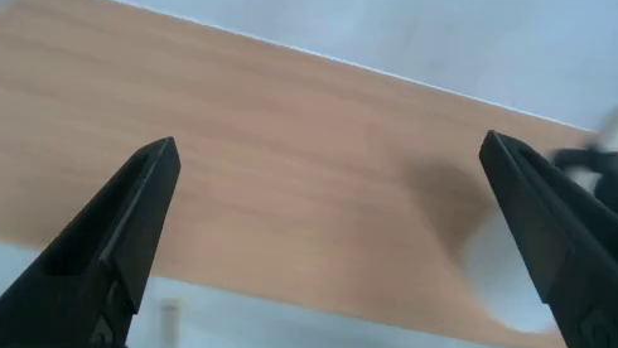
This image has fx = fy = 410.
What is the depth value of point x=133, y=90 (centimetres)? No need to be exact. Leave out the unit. 66
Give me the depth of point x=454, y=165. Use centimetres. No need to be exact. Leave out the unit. 77
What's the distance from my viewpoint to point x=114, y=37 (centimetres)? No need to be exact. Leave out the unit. 75
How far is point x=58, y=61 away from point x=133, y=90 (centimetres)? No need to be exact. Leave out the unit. 14
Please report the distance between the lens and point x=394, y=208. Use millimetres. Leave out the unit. 646
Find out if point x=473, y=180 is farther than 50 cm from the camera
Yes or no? Yes
